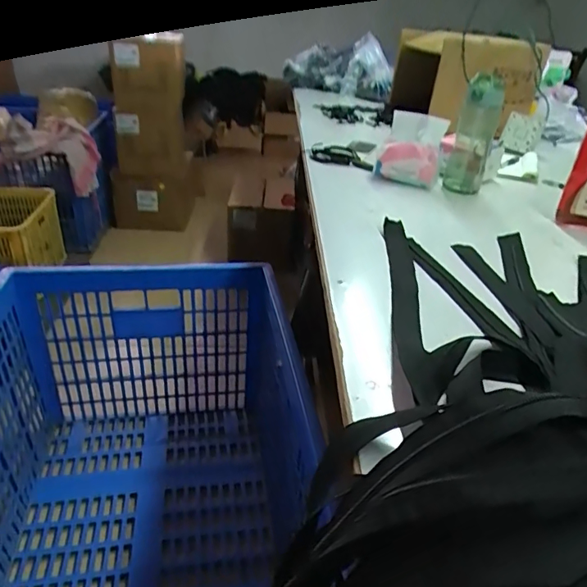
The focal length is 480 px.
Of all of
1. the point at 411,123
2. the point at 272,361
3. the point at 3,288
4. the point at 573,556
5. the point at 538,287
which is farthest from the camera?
the point at 272,361

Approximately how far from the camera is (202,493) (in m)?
1.220

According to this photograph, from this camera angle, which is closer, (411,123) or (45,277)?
(411,123)

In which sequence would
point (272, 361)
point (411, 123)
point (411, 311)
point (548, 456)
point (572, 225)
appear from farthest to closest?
point (272, 361) → point (411, 123) → point (572, 225) → point (411, 311) → point (548, 456)

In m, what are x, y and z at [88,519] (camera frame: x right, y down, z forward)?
(-0.481, 0.529, 1.124)

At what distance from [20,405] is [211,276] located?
1.783ft

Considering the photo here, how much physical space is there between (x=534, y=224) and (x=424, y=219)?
0.210 m

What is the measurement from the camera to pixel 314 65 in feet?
6.069

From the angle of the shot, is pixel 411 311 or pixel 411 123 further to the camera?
pixel 411 123

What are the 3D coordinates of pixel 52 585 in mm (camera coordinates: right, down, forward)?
(-501, 609, 999)

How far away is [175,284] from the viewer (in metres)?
1.188

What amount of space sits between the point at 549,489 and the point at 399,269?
0.440m

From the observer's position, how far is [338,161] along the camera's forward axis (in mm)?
1055

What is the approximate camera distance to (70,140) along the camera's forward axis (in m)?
1.704

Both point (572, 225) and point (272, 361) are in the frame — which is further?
point (272, 361)

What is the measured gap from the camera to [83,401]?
1.337 m

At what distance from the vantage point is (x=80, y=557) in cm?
105.7

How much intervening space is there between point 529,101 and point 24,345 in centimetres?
145.9

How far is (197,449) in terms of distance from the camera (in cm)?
132.3

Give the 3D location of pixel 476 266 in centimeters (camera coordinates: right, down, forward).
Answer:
(25.9, -3.9, 67.7)

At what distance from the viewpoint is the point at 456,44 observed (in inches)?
47.64

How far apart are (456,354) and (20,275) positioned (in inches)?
39.31
